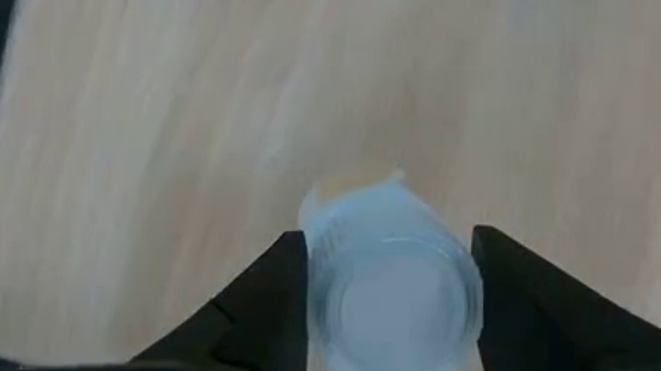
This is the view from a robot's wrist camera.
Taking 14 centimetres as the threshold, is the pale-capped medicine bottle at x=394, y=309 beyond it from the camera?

no

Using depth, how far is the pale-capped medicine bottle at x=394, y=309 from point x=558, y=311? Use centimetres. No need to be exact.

3 centimetres or so.

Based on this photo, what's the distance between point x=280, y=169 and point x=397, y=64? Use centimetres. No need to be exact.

About 5 centimetres.

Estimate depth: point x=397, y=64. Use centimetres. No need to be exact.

Maybe 16 centimetres.

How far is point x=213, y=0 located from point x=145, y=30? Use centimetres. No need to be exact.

Looks like 2 centimetres.

